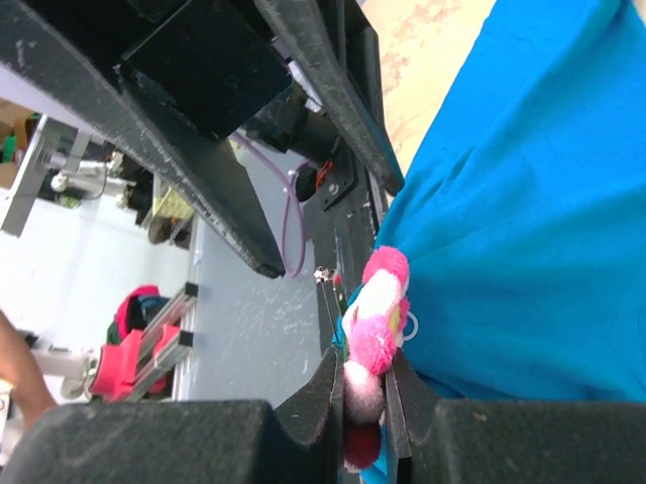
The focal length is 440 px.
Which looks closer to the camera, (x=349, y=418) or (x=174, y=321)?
(x=349, y=418)

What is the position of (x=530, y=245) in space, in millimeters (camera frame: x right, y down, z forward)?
(154, 3, 311)

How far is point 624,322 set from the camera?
24.9 cm

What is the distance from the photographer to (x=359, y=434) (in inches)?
4.18

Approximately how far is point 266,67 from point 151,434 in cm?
16.2

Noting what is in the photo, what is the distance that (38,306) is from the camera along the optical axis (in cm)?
269.9

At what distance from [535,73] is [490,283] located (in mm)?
190

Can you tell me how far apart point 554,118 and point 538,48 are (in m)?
0.082

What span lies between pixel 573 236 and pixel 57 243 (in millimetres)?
3162

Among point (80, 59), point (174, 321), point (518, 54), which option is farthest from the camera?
point (174, 321)

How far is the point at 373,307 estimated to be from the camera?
4.73 inches

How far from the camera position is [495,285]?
330mm

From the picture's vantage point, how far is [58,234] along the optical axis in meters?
2.914

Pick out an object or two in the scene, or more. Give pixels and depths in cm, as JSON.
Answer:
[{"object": "brooch", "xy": [379, 308], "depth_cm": 12.0}, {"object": "garment", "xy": [594, 252], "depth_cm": 27.7}]

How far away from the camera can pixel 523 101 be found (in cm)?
36.1

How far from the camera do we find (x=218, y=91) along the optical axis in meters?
0.177

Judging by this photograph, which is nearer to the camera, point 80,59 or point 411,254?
point 80,59

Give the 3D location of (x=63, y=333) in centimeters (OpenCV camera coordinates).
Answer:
(-149.4, 53.1, 269.8)
